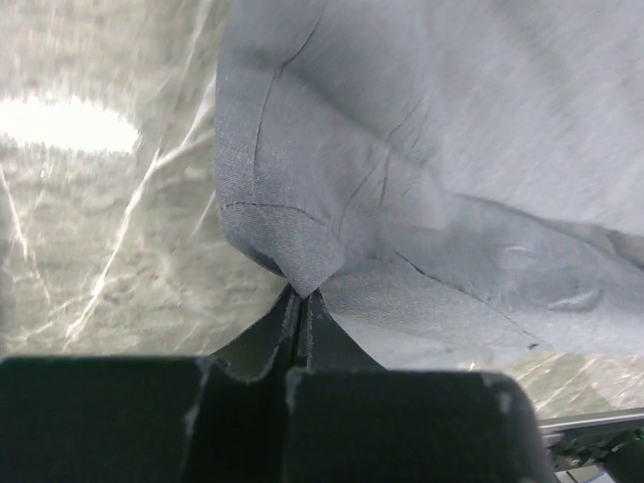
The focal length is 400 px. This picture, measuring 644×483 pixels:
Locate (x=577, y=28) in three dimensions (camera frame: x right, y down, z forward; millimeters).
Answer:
(121, -102, 184)

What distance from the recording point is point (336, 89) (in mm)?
175

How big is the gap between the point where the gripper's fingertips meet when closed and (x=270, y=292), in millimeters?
77

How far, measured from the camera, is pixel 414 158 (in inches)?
7.97

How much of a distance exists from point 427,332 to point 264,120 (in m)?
0.166

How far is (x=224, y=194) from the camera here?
169 mm

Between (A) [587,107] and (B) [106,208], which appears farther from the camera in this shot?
(A) [587,107]

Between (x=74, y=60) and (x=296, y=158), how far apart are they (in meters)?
0.091

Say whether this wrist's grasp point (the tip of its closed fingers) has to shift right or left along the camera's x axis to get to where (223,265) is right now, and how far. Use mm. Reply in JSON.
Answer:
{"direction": "left", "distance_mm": 44}

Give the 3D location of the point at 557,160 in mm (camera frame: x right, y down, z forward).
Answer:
(136, -48, 223)

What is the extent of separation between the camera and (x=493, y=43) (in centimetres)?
17.9

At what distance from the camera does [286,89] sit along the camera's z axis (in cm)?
16.8

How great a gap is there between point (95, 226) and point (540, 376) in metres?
0.376

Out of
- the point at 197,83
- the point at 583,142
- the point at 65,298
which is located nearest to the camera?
the point at 197,83

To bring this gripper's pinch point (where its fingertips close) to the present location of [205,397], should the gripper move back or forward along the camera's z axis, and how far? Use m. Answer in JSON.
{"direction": "back", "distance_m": 0.112}

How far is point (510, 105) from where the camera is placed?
0.198m

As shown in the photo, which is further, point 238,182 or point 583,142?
point 583,142

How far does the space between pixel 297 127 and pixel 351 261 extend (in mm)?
77

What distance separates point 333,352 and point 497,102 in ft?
0.561

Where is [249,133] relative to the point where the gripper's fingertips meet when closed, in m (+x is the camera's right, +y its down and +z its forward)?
(-0.024, -0.064, 0.016)

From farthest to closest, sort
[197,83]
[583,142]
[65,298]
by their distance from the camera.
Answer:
[583,142] → [65,298] → [197,83]

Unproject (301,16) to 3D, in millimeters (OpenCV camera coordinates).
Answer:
(-8, -90, 155)

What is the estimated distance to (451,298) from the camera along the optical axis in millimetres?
235

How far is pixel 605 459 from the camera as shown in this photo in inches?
18.54

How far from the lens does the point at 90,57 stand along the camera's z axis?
0.143 m

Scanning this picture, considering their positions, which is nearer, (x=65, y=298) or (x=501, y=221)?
(x=65, y=298)

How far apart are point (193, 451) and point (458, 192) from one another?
0.699 ft
